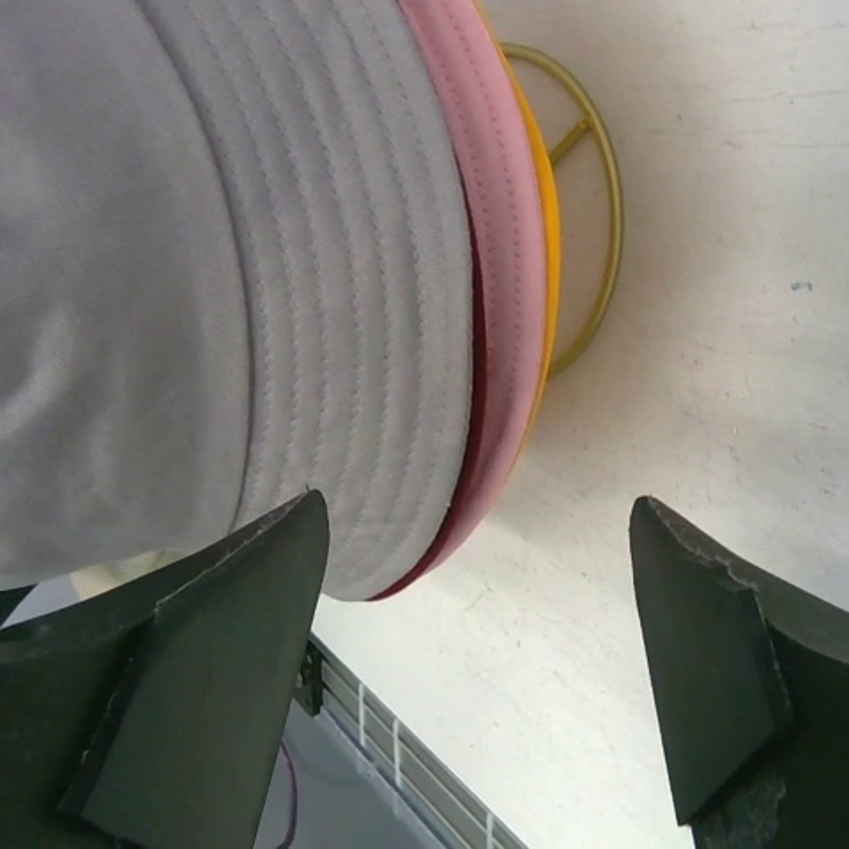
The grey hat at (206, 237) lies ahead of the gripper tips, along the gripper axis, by 1.8 in.
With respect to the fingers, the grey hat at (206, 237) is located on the left.
